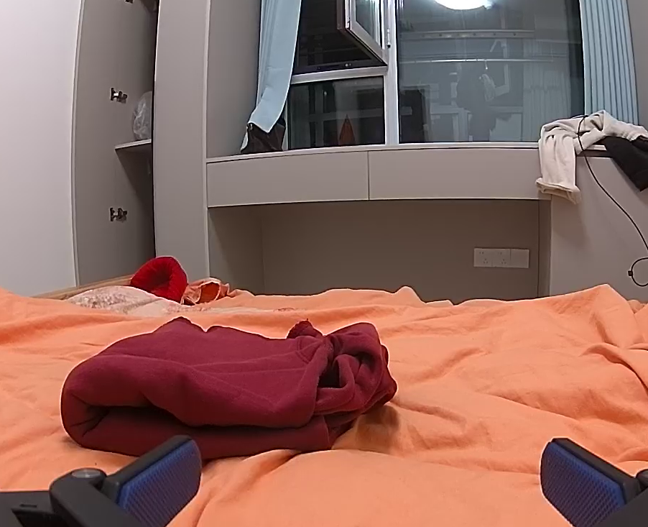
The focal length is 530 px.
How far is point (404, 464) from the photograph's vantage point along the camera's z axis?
0.338 meters

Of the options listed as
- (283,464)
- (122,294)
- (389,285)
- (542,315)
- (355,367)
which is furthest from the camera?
(389,285)

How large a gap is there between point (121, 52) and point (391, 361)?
2.493m

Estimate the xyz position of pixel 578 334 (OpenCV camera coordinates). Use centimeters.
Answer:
(33.3, 8.9, 63.7)

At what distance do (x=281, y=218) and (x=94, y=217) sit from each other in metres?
0.958

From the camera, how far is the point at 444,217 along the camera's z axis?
251.8 cm

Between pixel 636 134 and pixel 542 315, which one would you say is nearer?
pixel 542 315

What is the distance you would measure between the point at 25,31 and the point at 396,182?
1727mm

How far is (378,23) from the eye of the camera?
263.7 centimetres

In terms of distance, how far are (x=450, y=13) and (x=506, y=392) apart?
2782 millimetres

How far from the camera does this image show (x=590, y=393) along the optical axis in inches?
16.58

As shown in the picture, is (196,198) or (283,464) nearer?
(283,464)

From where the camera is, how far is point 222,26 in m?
2.334

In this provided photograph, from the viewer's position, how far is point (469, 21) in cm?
269.8

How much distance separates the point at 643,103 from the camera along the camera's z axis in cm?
199.4

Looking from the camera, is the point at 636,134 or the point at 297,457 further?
the point at 636,134

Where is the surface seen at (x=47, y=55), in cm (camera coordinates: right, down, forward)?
(-123.7, -93.8, 200.7)

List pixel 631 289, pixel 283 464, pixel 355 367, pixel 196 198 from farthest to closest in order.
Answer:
pixel 196 198 → pixel 631 289 → pixel 355 367 → pixel 283 464

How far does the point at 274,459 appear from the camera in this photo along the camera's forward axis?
33.3 centimetres

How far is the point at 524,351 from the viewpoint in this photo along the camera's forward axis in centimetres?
55.5

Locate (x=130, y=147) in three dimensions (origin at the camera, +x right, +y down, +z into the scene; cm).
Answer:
(-95.2, -58.0, 245.4)

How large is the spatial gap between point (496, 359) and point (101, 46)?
2.497m

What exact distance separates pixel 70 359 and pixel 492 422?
1.767 ft
